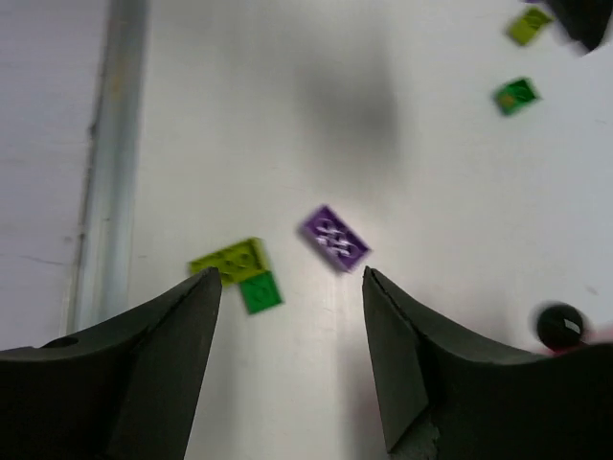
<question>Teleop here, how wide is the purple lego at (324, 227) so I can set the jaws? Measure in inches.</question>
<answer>Roughly 1.3 inches.</answer>
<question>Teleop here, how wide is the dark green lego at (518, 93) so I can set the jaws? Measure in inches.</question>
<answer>Roughly 1.6 inches.</answer>
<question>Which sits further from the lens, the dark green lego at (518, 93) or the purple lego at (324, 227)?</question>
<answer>The dark green lego.</answer>
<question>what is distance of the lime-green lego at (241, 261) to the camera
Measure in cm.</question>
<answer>Roughly 33.5 centimetres.</answer>
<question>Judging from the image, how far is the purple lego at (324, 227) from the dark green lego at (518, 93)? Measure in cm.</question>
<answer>Roughly 28.0 centimetres.</answer>
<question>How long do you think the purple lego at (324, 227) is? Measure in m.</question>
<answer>Roughly 0.062 metres.</answer>
